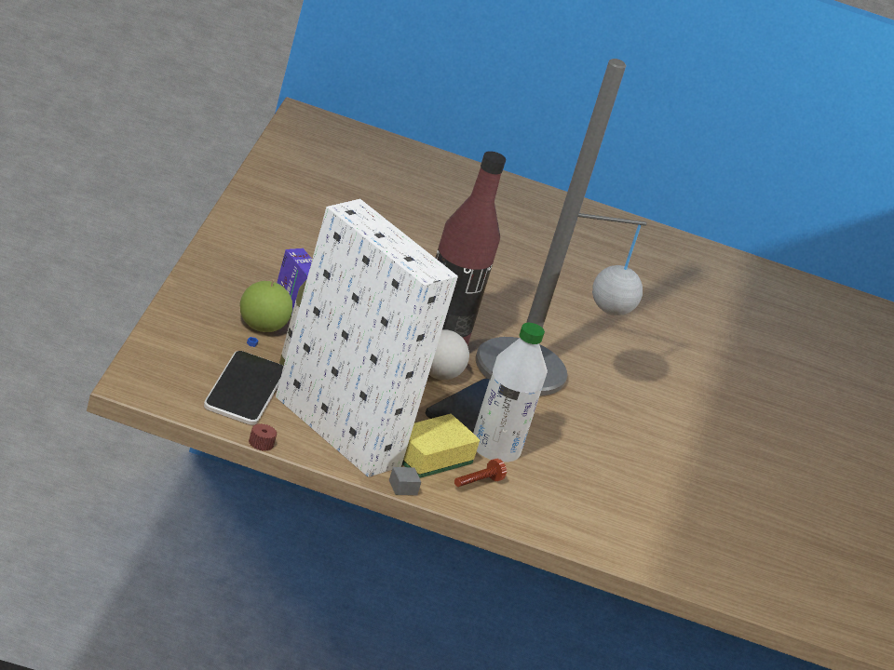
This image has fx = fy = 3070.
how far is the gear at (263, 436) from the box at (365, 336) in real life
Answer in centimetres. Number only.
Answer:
18
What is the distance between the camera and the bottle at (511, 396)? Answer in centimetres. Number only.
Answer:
391
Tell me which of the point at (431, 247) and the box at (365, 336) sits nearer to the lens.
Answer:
box at (365, 336)
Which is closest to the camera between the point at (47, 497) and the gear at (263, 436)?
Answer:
gear at (263, 436)
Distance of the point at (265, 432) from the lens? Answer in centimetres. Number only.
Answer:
385
